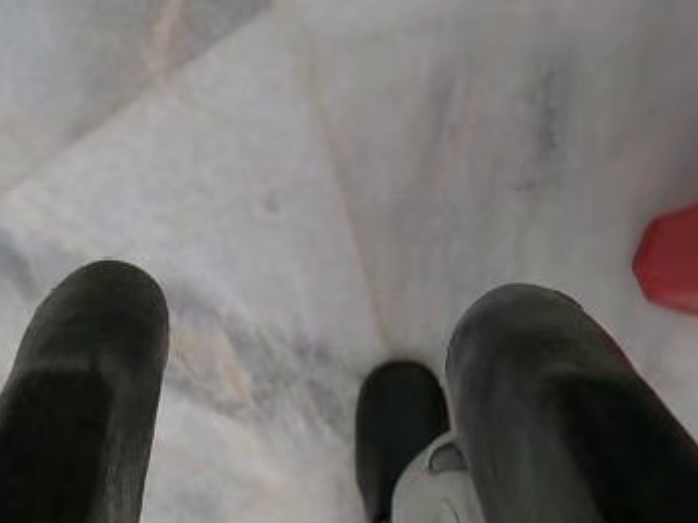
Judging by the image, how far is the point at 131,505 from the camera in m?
0.085

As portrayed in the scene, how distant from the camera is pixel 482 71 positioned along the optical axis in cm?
64.6

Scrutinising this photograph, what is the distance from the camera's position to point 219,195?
641 millimetres

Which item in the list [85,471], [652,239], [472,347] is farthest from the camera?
[652,239]

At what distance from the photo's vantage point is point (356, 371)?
63.6 cm

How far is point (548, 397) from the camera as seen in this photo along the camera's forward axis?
0.258 ft

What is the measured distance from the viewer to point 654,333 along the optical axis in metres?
0.639

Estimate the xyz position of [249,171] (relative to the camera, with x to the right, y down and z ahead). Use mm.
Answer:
(-79, -71, 642)

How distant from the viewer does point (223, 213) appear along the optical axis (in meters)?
0.641

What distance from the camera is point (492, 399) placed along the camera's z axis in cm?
9.1

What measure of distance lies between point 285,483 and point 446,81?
33.7 centimetres

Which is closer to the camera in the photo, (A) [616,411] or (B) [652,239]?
(A) [616,411]

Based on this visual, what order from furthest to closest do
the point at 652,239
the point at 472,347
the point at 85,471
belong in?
the point at 652,239 → the point at 472,347 → the point at 85,471

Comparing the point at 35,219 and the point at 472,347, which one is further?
the point at 35,219

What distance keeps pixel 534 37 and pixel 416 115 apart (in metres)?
0.107

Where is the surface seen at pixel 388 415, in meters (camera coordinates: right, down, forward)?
(0.027, 0.114, 0.603)

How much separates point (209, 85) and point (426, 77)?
16.9 cm

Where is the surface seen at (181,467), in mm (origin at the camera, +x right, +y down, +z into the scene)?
(-133, 164, 632)

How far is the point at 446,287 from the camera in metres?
0.639

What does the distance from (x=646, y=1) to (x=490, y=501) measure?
0.634 m

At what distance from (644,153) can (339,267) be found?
0.244 metres

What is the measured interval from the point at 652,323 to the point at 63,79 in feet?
1.635

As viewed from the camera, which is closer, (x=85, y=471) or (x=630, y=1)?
(x=85, y=471)
